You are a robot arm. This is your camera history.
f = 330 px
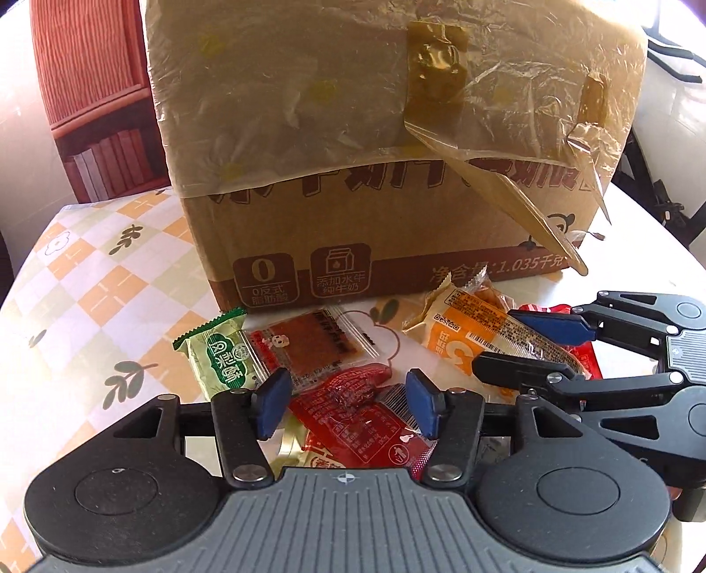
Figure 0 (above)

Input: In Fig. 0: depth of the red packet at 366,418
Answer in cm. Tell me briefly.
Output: Roughly 14.4 centimetres from the viewpoint.
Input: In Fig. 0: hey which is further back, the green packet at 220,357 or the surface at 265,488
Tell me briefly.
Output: The green packet at 220,357, by depth.
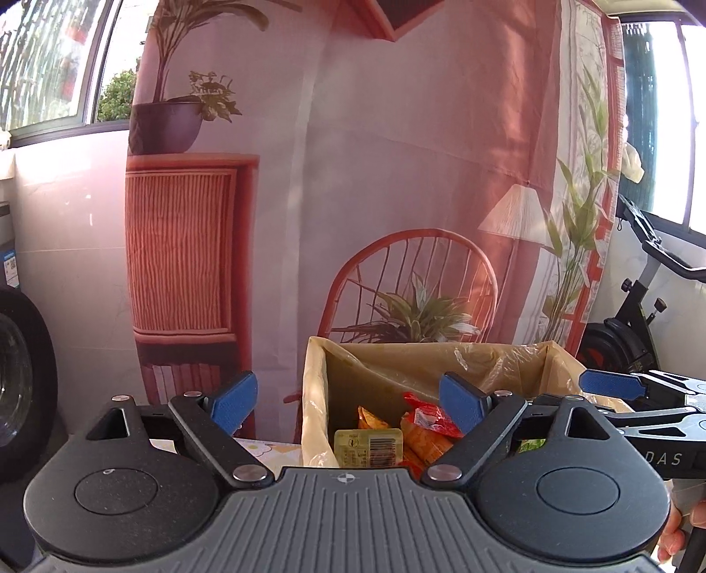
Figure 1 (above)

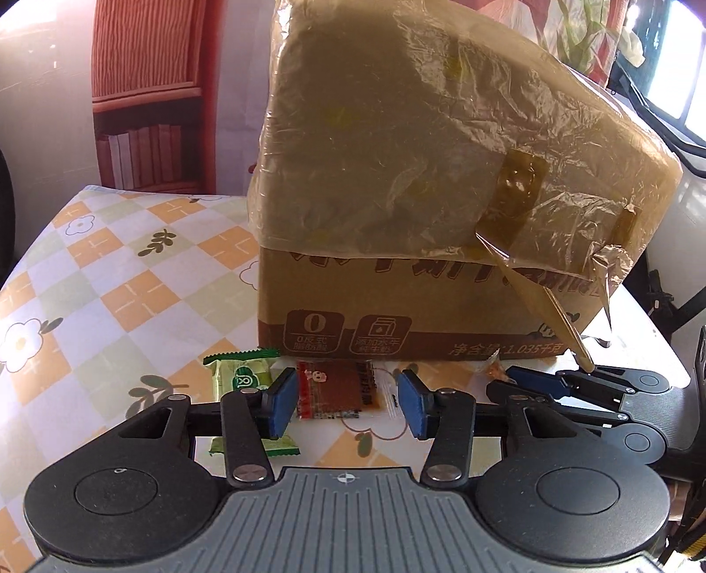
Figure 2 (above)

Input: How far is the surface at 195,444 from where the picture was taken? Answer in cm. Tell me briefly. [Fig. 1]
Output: Roughly 7.0 centimetres.
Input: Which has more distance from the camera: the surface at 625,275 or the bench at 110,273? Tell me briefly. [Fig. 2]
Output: The bench at 110,273 lies farther out.
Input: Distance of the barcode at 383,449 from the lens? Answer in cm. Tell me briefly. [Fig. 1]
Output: Somewhere near 25.5 centimetres.
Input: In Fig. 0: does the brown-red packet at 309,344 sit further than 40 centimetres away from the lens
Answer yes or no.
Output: no
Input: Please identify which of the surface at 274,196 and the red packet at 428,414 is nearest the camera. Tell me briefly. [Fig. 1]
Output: It's the red packet at 428,414.
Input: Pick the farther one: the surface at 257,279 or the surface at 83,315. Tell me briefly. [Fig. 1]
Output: The surface at 83,315 is more distant.
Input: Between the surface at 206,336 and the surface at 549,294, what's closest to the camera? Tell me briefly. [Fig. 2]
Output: I'd say the surface at 549,294.
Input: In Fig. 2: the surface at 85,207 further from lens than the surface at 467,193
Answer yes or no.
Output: yes
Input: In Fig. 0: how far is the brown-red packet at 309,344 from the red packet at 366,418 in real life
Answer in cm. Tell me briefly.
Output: About 6.0 centimetres, straight-line.
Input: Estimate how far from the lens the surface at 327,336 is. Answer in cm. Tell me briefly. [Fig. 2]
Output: 21.2 centimetres.
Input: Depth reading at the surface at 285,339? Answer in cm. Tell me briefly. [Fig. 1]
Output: About 56.7 centimetres.
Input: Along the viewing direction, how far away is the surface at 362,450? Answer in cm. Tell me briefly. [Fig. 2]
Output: Maybe 19.1 centimetres.
